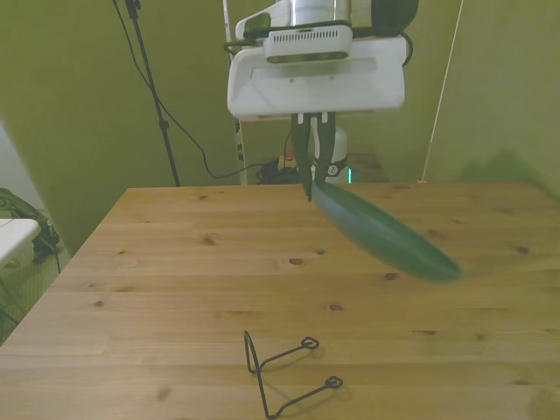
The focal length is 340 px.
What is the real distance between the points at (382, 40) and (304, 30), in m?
0.09
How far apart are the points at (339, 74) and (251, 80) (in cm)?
10.3
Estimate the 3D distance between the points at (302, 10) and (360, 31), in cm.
7.2
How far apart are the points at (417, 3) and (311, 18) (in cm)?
17.6
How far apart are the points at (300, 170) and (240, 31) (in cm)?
17.2
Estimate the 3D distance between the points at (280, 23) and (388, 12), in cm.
15.9
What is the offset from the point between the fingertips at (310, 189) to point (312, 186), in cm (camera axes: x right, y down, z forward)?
0.2, -0.2, -1.2
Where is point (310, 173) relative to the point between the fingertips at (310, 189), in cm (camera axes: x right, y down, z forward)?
-0.1, -1.8, -1.2
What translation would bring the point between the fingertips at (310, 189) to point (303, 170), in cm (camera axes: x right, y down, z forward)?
-0.9, -2.2, -1.1
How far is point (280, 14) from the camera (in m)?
0.37
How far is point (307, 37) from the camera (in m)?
0.37
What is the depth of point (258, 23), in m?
0.38
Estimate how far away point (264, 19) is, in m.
0.38
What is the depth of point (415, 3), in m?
0.43
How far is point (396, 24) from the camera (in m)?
0.45
